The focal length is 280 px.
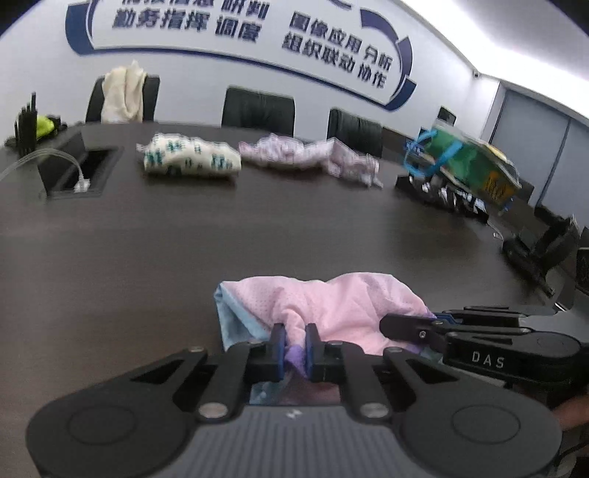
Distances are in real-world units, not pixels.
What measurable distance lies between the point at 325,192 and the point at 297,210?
150 millimetres

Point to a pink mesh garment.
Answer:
(331, 305)

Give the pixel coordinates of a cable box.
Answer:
(79, 171)

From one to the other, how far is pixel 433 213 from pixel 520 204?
166.3 centimetres

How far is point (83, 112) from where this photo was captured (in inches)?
61.58

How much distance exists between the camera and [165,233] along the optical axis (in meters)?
0.30

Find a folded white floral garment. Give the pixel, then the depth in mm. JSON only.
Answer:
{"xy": [191, 160], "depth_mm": 430}

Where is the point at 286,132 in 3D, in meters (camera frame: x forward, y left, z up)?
(1.648, 0.055, 0.877)

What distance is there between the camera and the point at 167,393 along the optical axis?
0.07 metres

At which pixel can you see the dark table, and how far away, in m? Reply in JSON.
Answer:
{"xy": [258, 235], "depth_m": 0.350}

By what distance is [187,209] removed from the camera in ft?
1.18

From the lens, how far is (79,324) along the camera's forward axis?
0.17m

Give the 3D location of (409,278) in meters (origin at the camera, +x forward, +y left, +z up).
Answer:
(0.372, -0.165, -0.017)

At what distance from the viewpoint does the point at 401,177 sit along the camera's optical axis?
2.858ft

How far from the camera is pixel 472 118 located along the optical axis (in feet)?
10.66

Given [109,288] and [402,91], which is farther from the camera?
[402,91]

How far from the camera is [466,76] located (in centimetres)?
290.6

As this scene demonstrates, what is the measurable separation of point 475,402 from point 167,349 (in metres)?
0.19

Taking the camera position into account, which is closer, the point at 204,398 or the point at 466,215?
the point at 204,398

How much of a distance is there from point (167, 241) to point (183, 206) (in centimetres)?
9.7

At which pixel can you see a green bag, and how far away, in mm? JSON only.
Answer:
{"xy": [471, 166], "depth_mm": 648}

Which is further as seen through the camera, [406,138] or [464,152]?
[406,138]
